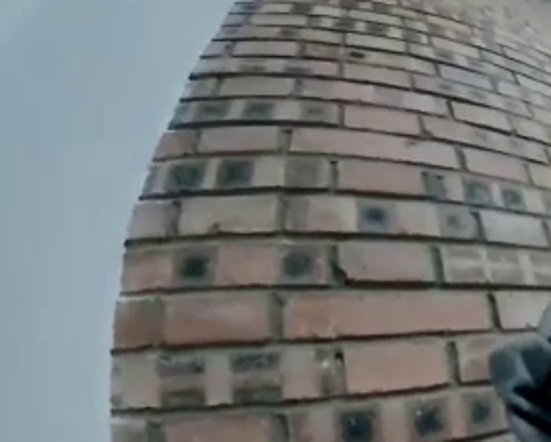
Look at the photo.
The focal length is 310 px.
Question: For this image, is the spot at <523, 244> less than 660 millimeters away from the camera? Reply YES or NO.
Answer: YES

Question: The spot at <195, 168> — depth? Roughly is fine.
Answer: About 435 millimeters

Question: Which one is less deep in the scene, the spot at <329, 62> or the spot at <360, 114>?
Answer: The spot at <360, 114>

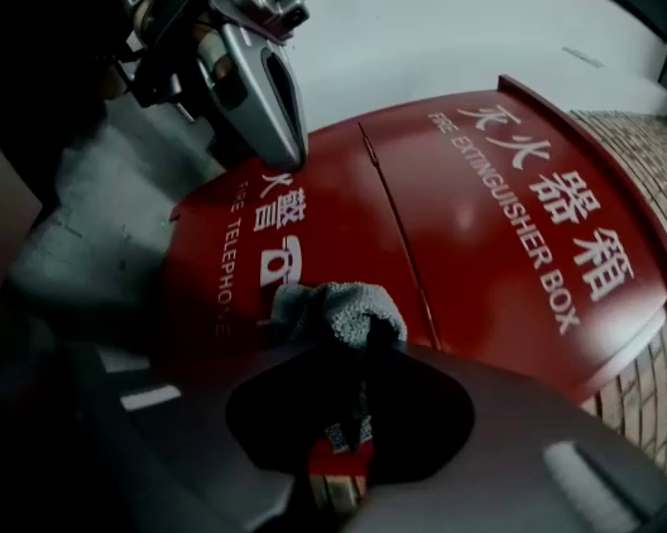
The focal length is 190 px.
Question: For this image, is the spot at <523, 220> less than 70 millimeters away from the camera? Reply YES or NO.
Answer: NO

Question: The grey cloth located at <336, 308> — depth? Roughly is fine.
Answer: About 103 millimeters

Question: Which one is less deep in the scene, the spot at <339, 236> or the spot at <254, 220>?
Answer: The spot at <339, 236>

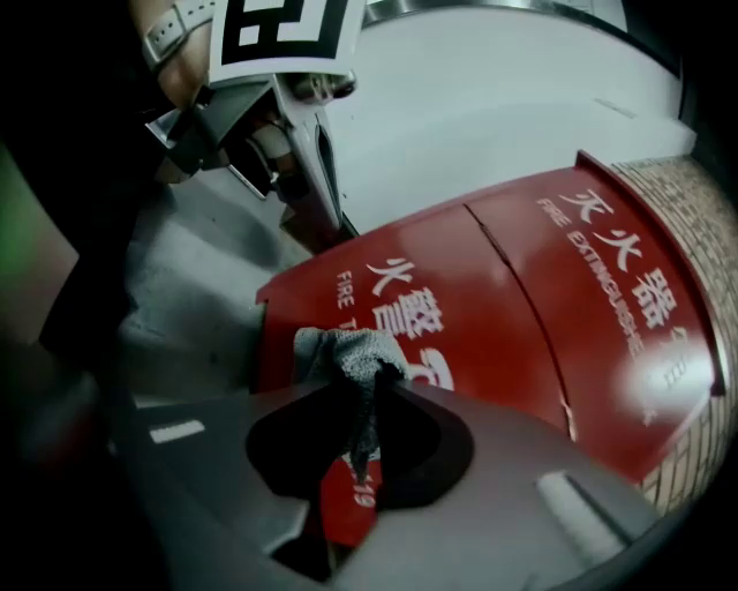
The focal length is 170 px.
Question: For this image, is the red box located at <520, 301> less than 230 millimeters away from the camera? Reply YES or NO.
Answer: YES

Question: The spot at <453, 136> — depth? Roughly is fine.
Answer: About 285 millimeters

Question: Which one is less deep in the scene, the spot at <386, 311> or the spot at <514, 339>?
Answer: The spot at <514, 339>

